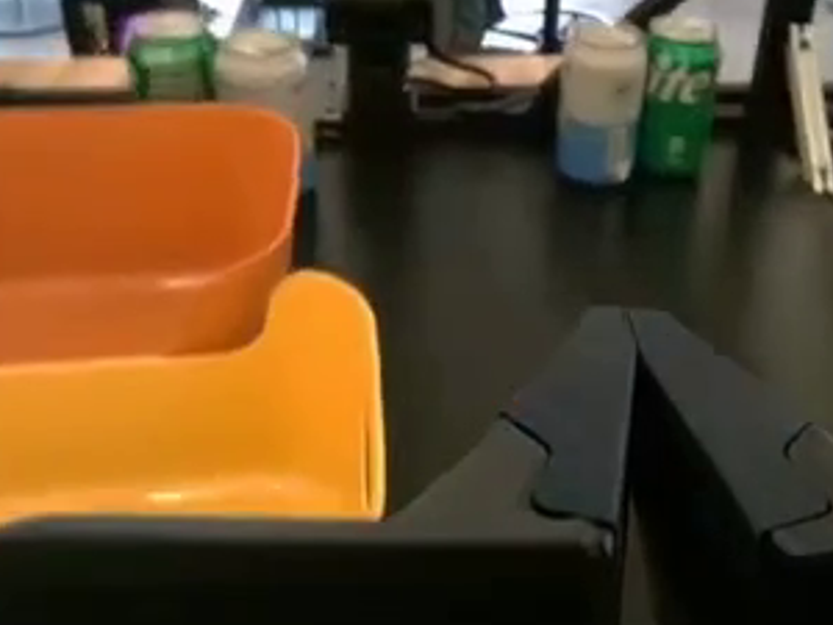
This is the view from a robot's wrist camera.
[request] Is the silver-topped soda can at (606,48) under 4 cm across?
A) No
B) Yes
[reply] A
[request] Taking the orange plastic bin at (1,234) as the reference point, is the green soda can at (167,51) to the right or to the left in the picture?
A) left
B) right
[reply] B
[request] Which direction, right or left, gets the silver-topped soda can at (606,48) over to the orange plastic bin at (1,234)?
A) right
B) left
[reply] B
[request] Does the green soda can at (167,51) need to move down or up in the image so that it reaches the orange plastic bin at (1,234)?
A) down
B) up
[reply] A
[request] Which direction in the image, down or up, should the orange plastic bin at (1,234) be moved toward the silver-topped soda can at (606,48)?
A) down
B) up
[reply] B
